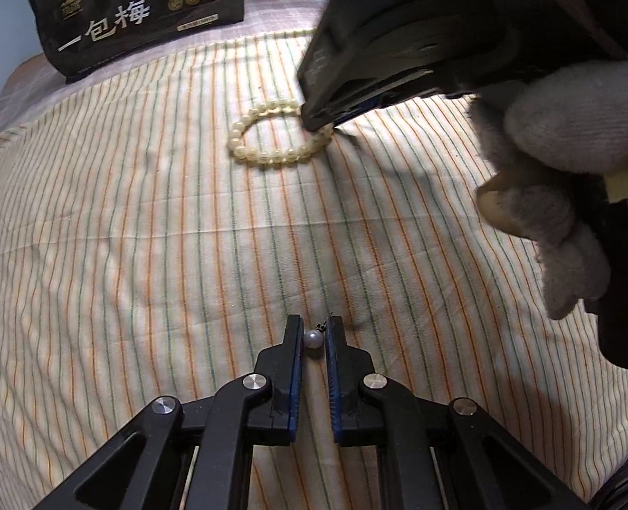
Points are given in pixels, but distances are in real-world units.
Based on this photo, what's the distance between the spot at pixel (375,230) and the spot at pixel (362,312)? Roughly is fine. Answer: 4 cm
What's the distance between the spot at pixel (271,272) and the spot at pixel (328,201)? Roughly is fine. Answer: 5 cm
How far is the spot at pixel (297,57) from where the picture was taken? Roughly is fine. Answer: 21 cm
